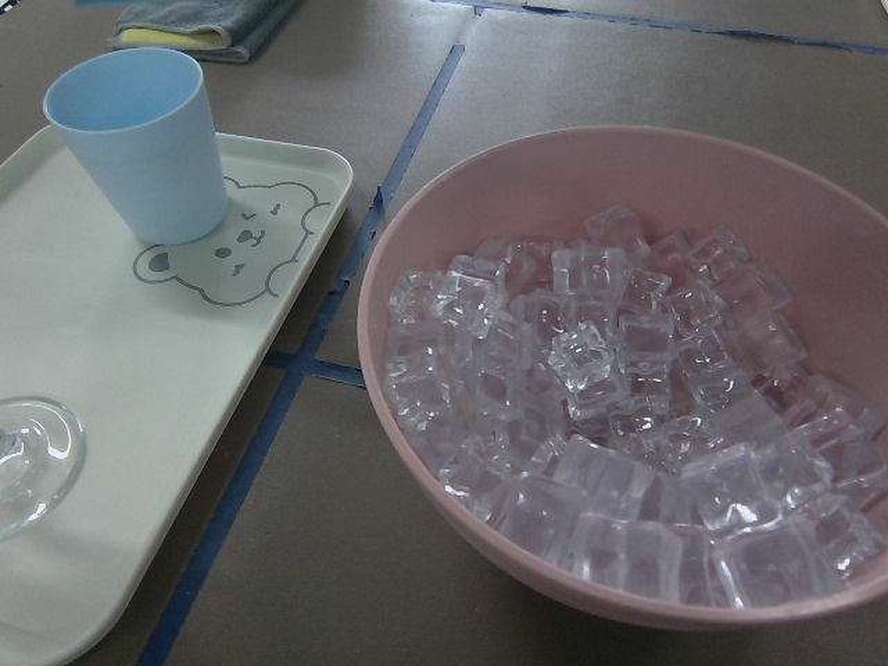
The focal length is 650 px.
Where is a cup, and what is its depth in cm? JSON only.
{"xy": [138, 147], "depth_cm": 31.3}
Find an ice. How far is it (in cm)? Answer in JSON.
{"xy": [623, 404], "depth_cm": 25.0}
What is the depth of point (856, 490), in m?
0.200
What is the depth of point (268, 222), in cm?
38.1
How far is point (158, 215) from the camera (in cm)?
35.1
